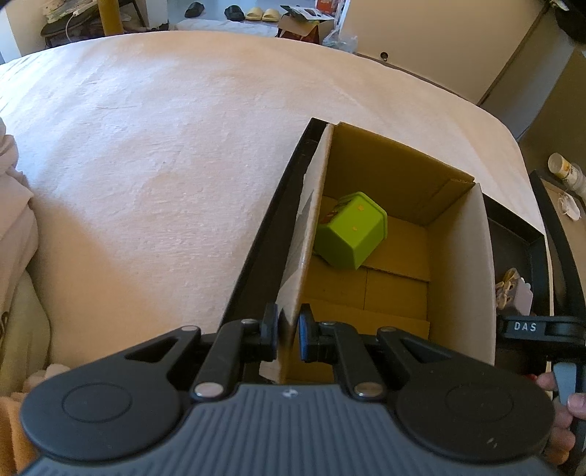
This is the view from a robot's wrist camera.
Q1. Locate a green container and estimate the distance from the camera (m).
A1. x=351, y=230, 0.20 m

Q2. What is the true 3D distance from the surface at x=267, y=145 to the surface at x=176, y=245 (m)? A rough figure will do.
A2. 0.15 m

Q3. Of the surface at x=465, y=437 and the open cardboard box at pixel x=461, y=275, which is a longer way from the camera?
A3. the open cardboard box at pixel x=461, y=275

